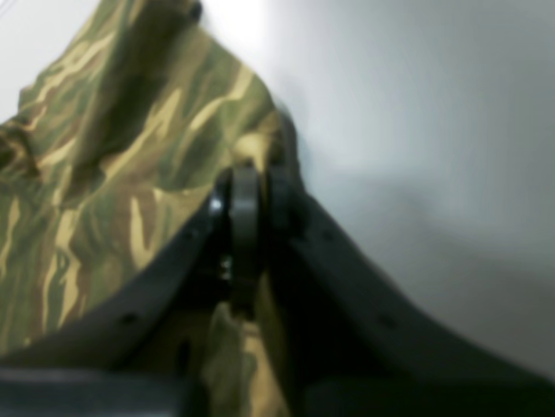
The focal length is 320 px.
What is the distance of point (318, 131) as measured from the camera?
0.118m

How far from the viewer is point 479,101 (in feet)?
0.322

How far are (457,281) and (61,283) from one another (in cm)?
18.3

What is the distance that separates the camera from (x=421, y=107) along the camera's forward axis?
0.105 meters

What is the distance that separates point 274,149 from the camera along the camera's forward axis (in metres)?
0.117

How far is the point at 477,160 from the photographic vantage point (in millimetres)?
95

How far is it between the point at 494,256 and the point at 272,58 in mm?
109

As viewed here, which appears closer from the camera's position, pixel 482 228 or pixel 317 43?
pixel 482 228

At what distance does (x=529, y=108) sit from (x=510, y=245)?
3.9 cm

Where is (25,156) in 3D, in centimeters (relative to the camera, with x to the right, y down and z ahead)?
(-17.1, -3.5, 20.3)

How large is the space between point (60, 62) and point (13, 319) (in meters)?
0.182

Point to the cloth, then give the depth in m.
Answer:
(30, 231), 0.190 m

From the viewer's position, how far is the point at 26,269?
18.4 centimetres

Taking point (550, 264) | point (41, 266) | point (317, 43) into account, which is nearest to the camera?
point (550, 264)

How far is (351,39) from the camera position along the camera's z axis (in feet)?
0.401

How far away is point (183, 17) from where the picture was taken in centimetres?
16.0

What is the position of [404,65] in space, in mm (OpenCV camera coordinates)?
(43, -49, 111)
